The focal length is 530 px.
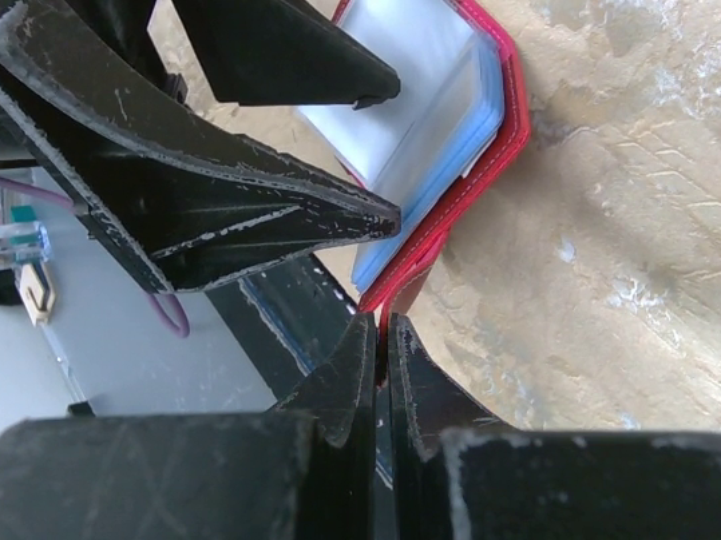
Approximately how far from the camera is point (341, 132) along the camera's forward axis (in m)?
0.263

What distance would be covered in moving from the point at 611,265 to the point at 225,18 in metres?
0.164

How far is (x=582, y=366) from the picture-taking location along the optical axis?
20.5 centimetres

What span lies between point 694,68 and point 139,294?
48.3cm

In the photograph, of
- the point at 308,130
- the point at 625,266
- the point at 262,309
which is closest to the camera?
the point at 625,266

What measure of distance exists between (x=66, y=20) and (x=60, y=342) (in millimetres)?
770

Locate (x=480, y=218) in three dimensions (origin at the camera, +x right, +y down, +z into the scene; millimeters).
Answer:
(52, -22, 226)

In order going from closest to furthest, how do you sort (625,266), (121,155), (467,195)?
(121,155) → (467,195) → (625,266)

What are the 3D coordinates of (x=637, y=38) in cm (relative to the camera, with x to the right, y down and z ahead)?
(9.1, -7.6, 16.6)

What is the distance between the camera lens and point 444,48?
21.0 centimetres

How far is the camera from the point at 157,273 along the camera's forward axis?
16.8cm

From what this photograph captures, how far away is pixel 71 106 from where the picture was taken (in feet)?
0.353

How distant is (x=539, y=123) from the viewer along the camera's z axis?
19.7cm

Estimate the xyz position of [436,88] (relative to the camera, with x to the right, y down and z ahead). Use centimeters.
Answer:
(3.2, -7.6, 21.7)

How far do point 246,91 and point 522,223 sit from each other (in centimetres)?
12.4

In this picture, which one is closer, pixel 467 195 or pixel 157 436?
pixel 157 436

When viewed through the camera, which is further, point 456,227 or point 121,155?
point 456,227

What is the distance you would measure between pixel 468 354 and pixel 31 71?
7.88 inches

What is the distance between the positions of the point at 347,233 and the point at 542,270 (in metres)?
0.086

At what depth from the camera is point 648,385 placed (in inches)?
7.39

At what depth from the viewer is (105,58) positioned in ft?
0.383

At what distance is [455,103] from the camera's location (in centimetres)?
18.3
